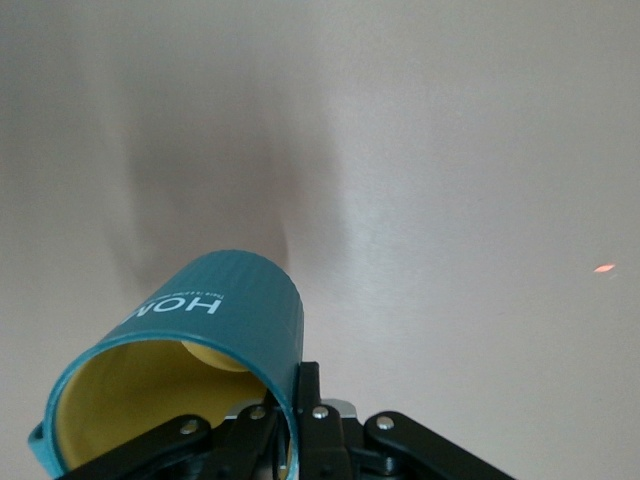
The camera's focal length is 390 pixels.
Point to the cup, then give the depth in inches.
(216, 321), 4.8 inches
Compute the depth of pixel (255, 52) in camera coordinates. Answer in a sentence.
That's 9.0 inches.
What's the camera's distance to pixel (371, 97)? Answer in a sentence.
Pixel (371, 97) sits about 9.3 inches away.
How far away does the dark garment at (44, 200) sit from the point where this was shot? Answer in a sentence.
I don't see the dark garment anywhere in the frame.
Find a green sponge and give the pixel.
I don't see a green sponge.
